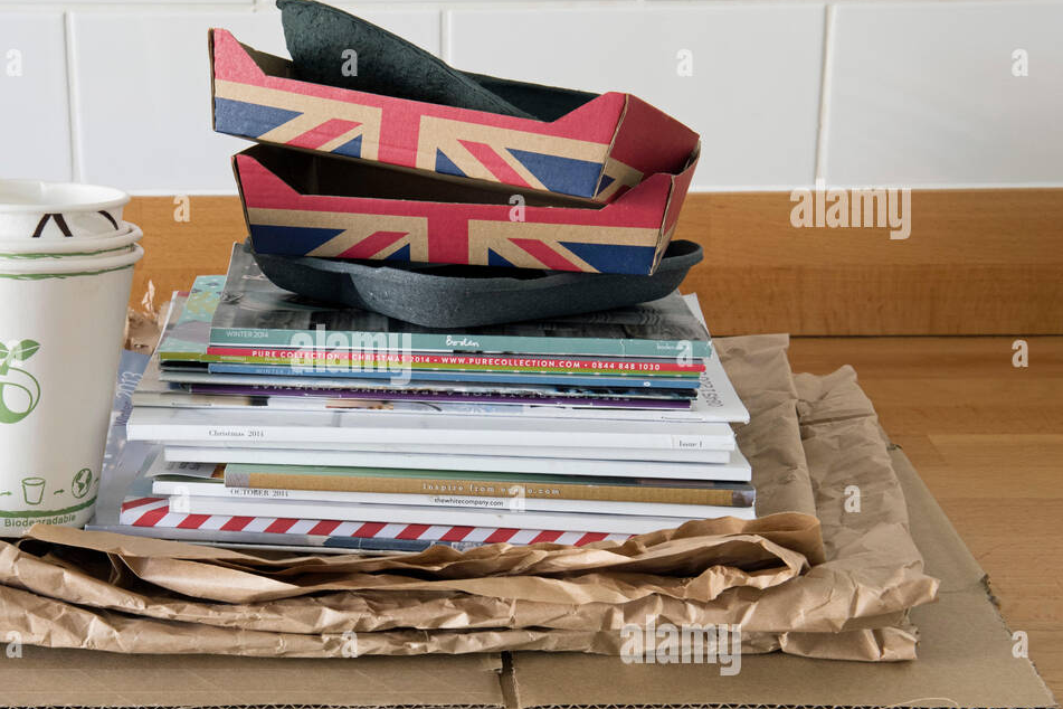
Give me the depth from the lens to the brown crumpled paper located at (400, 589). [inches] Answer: It's about 31.1in away.
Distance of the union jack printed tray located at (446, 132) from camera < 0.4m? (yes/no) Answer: no
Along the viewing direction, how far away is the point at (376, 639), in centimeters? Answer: The camera is 78.3cm from the point at (376, 639).
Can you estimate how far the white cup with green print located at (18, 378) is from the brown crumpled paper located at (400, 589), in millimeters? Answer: approx 170mm
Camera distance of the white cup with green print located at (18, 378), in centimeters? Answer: That's 78.6cm.
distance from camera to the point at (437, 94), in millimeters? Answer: Somewhere near 818mm.
